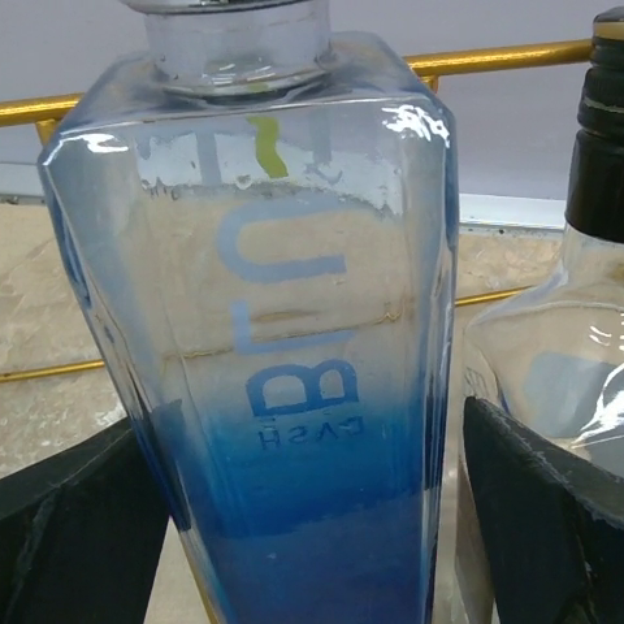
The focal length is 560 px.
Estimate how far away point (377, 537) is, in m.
0.122
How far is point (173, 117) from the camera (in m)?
0.076
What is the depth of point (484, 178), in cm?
33.6
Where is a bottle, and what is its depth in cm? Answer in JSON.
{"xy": [246, 161], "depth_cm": 7.8}
